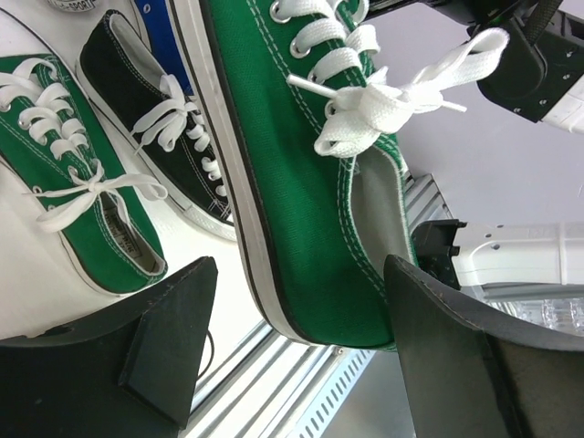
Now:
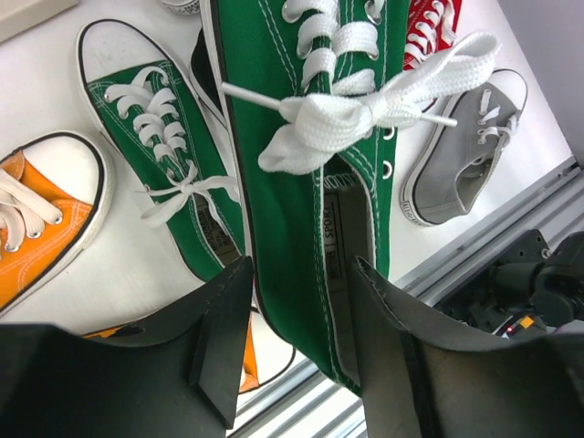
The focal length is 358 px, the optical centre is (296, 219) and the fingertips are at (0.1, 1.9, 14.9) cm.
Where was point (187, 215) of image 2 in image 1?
[92, 218]
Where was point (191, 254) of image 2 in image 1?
[96, 261]
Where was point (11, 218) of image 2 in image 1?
out of view
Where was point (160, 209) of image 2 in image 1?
[63, 210]
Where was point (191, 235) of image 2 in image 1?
[97, 240]
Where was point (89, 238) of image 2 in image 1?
out of view
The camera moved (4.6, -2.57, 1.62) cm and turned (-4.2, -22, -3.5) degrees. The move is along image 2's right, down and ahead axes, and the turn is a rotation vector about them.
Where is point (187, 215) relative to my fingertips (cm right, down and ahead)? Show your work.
In image 1: (92, 218)
Lens distortion: small
Corrected for the turn = (92, 218) rotated by (4.2, 22, 3.5) degrees = (248, 186)
Parallax in x = 248 - 187 = 61 px
Pixels from centre = 248 - 296 = -48 px
Depth = (focal length · move right - pixels from centre · move ahead) / parallax = (358 · 4.6 - (-48) · 1.62) / 61 = (1646.8 - (-77.76)) / 61 = 1724.56 / 61 = 28.3 cm
Right of the camera = (x - centre x) · depth / focal length = (187 - 296) · 28.3 / 358 = -8.6 cm
Down from the camera = (y - centre y) · depth / focal length = (215 - 219) · 28.3 / 358 = -0.3 cm
From the fingertips = (right, down, depth) - fingertips = (-8.6, -0.3, 28.3) - (0.1, 1.9, 14.9) = (-8.7, -2.2, 13.4) cm
Between the fingers? no
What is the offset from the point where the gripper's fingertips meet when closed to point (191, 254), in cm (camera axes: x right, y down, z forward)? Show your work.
In image 1: (96, 261)
Lens distortion: small
Corrected for the turn = (96, 261) rotated by (4.2, 22, 3.5) degrees = (250, 224)
Parallax in x = 250 - 191 = 59 px
Pixels from centre = 250 - 296 = -46 px
Depth = (focal length · move right - pixels from centre · move ahead) / parallax = (358 · 4.6 - (-46) · 1.62) / 59 = (1646.8 - (-74.52)) / 59 = 1721.32 / 59 = 29.2 cm
Right of the camera = (x - centre x) · depth / focal length = (191 - 296) · 29.2 / 358 = -8.6 cm
Down from the camera = (y - centre y) · depth / focal length = (254 - 219) · 29.2 / 358 = 2.9 cm
From the fingertips = (right, down, depth) - fingertips = (-8.6, 2.9, 29.2) - (0.1, 1.9, 14.9) = (-8.7, 1.0, 14.3) cm
Between the fingers? no
